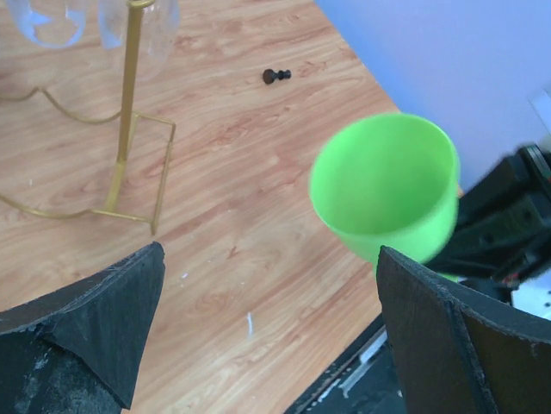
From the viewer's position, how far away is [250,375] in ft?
1.517

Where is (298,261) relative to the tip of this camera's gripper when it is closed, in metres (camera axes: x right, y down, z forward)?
(0.037, 0.063, 0.405)

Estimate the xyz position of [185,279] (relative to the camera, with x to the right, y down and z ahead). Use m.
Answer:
(-0.116, 0.093, 0.478)

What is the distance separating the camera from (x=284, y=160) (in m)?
0.621

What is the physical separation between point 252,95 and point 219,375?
1.471ft

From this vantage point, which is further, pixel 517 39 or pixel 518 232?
pixel 517 39

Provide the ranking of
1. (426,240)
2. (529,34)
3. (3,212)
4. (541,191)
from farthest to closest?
1. (529,34)
2. (3,212)
3. (541,191)
4. (426,240)

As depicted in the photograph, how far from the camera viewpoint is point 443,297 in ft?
0.311

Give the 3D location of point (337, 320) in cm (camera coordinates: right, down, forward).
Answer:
(9.0, 16.5, 54.2)

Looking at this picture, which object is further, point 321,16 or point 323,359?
point 321,16

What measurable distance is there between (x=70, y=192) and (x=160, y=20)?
0.249m

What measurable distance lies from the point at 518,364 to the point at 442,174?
0.558 feet

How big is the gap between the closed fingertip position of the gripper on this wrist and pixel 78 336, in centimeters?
7.9

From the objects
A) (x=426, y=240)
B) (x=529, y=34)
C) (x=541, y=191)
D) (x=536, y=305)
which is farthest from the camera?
(x=529, y=34)

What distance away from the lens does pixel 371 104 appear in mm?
773

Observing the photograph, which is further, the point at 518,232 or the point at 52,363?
the point at 518,232

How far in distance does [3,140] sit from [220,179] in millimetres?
280

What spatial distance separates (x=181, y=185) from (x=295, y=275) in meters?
0.209

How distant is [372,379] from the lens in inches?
20.70

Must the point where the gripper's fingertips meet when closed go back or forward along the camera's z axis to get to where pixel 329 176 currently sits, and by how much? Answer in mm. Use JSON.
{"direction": "forward", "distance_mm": 90}

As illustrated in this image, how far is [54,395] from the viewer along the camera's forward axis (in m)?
0.074

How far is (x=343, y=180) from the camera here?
0.245 metres

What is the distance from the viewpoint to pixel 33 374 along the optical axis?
2.63 inches

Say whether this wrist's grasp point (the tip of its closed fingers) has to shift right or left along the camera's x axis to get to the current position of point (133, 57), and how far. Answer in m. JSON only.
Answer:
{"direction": "left", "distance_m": 0.115}

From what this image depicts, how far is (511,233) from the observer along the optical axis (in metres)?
0.250

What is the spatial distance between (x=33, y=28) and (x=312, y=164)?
18.33 inches

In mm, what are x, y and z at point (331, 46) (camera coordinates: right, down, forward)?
(119, -344, 798)
